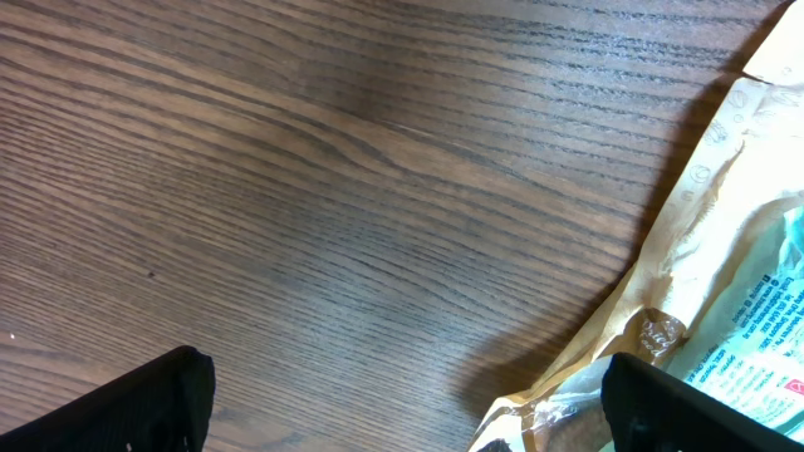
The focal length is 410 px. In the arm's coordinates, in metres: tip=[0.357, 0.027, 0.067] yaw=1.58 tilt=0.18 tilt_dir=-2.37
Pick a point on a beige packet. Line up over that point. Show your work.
Beige packet: pixel (738, 187)
Where the gripper would land: (424, 253)
Error right in the image: about 0.098 m
Error up in the image: about 0.034 m
Image right, in the arm's axes = (cos(yaw), sin(yaw)) = (cos(1.58), sin(1.58)) = (-0.009, 1.000)
Image up, in the arm's axes = (-sin(yaw), cos(yaw)) = (-1.000, -0.009)
Move = error right * image right + error up * image up = 0.098 * (-0.009, 1.000) + 0.034 * (-1.000, -0.009) = (-0.035, 0.098) m
Target = tip + move = (0.357, 0.027) + (-0.035, 0.098) = (0.322, 0.125) m
Distance to move = sqrt((-0.035)^2 + 0.098^2) = 0.104 m
Lined up already (within 0.02 m)? 0.104 >= 0.02, so no
